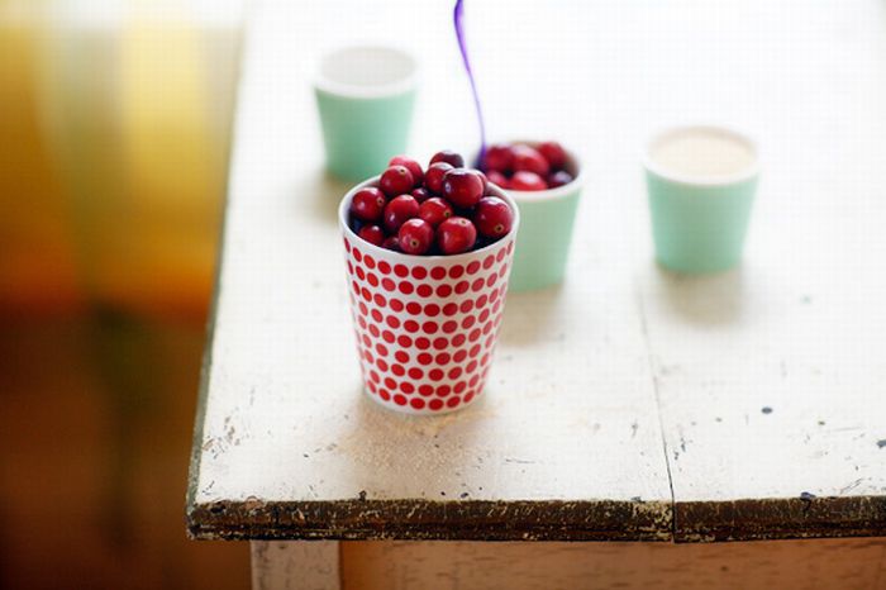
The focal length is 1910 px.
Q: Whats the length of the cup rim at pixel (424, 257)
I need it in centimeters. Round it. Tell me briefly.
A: It's about 8 cm long.
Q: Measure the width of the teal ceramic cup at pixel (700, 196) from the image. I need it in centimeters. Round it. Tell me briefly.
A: Around 8 cm across.
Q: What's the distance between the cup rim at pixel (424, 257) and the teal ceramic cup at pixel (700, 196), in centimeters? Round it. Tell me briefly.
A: Just about 20 cm.
